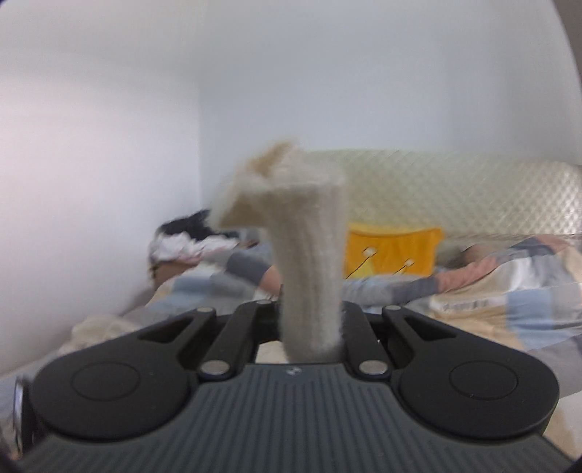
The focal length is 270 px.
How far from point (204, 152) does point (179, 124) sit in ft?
0.816

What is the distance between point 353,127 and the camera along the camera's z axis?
1.269 m

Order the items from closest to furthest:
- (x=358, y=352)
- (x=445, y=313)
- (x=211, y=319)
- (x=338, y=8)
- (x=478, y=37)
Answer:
(x=358, y=352) → (x=211, y=319) → (x=445, y=313) → (x=478, y=37) → (x=338, y=8)

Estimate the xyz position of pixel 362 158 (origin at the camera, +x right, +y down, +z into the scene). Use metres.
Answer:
(0.305, -0.304, 1.186)

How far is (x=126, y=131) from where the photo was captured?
43.18 inches

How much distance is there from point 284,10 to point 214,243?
1.455m

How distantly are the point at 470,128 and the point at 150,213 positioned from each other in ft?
5.620

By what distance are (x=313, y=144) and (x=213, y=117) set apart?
0.685 metres

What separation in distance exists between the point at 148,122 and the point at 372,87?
47.27 inches

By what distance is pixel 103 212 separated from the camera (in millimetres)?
1022

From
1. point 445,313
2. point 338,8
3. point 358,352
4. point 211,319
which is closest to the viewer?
point 358,352

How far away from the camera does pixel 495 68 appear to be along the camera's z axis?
0.932m

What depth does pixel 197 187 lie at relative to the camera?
165.9 cm

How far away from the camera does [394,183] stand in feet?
3.733

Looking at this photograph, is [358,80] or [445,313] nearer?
[445,313]

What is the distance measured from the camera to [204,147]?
1598 millimetres

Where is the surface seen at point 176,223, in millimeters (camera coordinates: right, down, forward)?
(-629, -5, 1324)

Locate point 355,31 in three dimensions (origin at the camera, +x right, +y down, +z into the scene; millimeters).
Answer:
(325, -1051, 1170)

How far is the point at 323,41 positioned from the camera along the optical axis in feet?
4.065

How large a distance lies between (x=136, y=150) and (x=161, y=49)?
64.7cm

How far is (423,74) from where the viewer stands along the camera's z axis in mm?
1095

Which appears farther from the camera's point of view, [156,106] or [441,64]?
[156,106]

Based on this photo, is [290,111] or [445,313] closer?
[445,313]
